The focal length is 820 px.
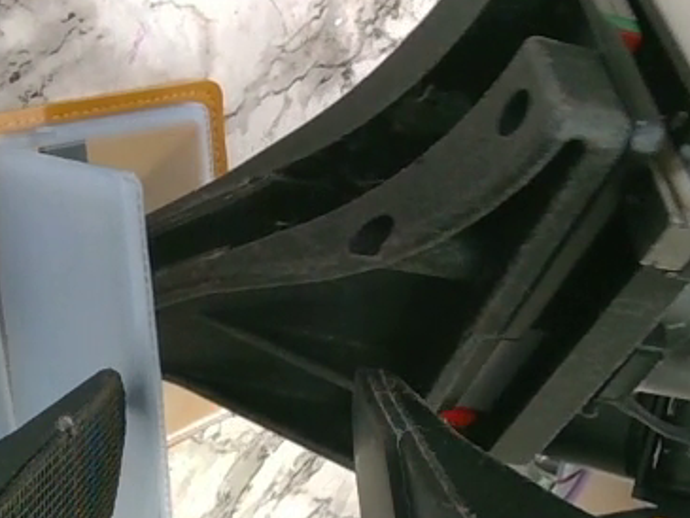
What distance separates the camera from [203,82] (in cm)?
22.4

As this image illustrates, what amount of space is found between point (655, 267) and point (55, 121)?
0.137 meters

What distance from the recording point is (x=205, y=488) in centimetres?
26.1

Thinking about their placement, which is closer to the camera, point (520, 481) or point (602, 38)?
point (520, 481)

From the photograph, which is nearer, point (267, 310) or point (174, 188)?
point (267, 310)

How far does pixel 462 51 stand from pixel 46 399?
111mm

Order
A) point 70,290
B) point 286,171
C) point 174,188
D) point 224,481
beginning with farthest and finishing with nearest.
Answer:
1. point 224,481
2. point 174,188
3. point 286,171
4. point 70,290

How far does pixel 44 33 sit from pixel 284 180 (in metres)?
0.069

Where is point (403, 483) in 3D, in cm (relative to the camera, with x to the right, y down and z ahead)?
(0.7, 2.7, 10.0)

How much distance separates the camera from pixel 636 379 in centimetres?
16.7

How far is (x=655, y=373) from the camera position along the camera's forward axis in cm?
16.6

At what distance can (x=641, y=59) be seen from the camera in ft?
0.477

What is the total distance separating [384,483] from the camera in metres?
0.111

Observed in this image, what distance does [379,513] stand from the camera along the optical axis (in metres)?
0.117

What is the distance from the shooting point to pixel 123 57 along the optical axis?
210mm

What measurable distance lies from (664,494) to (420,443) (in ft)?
1.100

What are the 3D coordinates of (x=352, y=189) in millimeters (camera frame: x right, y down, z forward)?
(1, -15, 178)
